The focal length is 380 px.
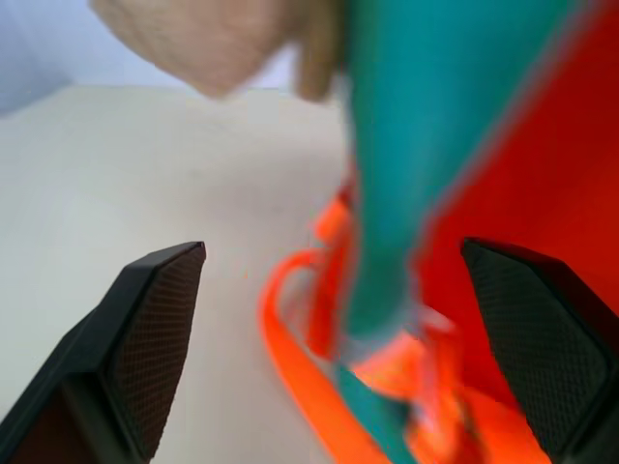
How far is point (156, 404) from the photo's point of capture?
2.80 inches

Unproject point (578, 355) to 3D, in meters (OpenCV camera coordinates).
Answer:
(0.045, 0.020, 0.062)

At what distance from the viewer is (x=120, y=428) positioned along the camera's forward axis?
6.1 centimetres

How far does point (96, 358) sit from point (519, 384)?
8.0 cm

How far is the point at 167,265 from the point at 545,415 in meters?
0.078

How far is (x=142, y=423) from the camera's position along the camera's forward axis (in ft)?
0.217

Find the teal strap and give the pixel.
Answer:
(416, 173)

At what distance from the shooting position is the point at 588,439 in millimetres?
63

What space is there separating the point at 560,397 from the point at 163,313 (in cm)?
7.4

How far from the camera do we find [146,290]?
6.9cm

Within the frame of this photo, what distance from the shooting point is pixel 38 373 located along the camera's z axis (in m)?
0.061

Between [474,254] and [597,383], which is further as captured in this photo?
[474,254]

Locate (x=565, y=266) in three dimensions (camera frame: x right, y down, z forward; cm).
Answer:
(5.3, 0.7, 7.6)

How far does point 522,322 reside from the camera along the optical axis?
0.077 m

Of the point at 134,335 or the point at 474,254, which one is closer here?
the point at 134,335

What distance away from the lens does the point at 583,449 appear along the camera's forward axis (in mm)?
64
